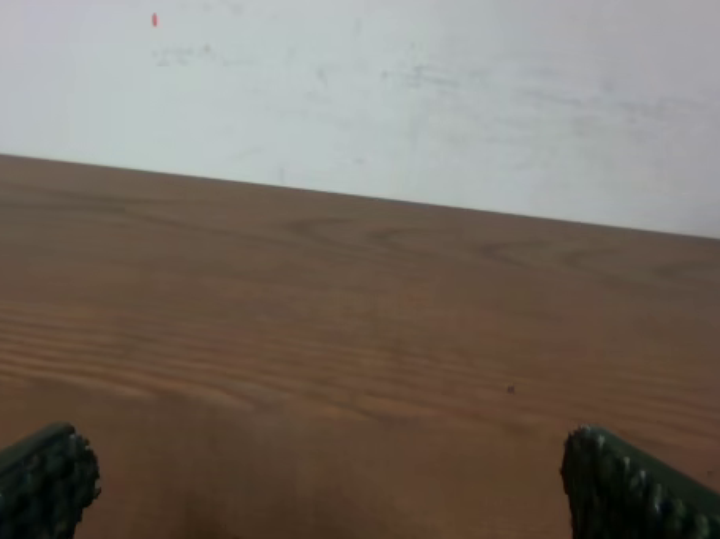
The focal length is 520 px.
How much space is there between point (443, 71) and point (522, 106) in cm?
9.8

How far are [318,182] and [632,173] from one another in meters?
0.368

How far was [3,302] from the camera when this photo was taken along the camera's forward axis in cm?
35.8

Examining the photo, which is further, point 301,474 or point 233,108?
point 233,108

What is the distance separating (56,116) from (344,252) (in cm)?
36.5

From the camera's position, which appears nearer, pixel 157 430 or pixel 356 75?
pixel 157 430

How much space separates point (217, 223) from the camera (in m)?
0.507

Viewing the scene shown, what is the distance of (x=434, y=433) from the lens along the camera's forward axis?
12.48 inches

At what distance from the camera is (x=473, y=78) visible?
21.98 inches

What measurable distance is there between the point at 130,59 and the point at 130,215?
173 millimetres

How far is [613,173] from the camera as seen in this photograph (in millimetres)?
619

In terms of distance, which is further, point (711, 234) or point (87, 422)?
point (711, 234)

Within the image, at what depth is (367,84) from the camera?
0.557 meters

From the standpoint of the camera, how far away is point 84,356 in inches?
12.86

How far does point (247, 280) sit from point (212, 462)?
0.182m

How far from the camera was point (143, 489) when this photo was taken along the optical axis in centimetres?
25.5

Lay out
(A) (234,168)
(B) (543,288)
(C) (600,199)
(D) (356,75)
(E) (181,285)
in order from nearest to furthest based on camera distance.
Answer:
1. (E) (181,285)
2. (B) (543,288)
3. (D) (356,75)
4. (A) (234,168)
5. (C) (600,199)

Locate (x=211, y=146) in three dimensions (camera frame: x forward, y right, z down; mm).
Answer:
(581, -171, -141)

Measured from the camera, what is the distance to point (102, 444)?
27.2 centimetres

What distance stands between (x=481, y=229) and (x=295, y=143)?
23.2 cm

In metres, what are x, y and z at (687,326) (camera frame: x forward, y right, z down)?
(0.470, 0.291, 0.051)

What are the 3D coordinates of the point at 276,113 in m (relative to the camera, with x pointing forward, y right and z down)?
(0.566, -0.094, -0.173)

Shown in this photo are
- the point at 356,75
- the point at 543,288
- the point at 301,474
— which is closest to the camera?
the point at 301,474
